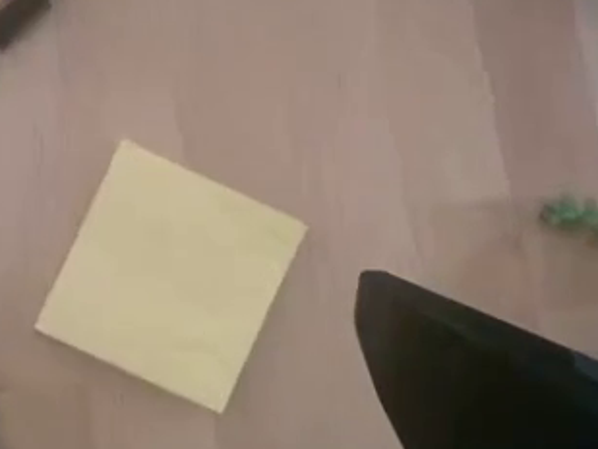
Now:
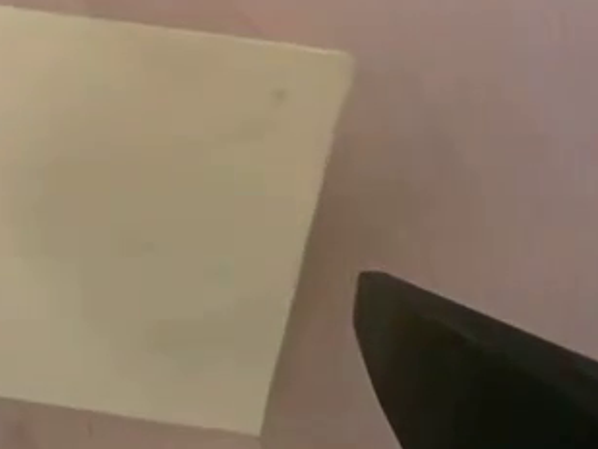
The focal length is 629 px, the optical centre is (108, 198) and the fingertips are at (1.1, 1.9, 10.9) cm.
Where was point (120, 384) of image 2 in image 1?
[156, 361]
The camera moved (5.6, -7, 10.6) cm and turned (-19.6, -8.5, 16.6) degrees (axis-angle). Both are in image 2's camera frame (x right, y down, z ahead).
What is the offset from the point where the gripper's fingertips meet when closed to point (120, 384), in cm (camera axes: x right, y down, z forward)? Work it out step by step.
In image 1: (156, 361)
Lens distortion: small
With the camera's turn undone = (156, 361) rotated by (19.6, 8.5, -16.6) degrees = (263, 112)
Parallax in y = 112 − 384 = -272 px
Pixels from centre = 112 − 198 = -86 px
Depth = (focal length × move down − pixels from centre × move ahead) / parallax = (629 × (-7) − (-86) × 10.6) / (-272) = (-4403 − (-911.6)) / (-272) = -3491.4 / (-272) = 12.8 cm
Right of the camera = (x − centre x) × depth / focal length = (120 − 108) × 12.8 / 629 = 0.2 cm
Down from the camera = (y − centre y) × depth / focal length = (384 − 198) × 12.8 / 629 = 3.8 cm
Offset = (right, down, depth) − fingertips = (0.2, 3.8, 12.8) − (1.1, 1.9, 10.9) = (-0.9, 1.9, 1.9) cm
Between the fingers? no
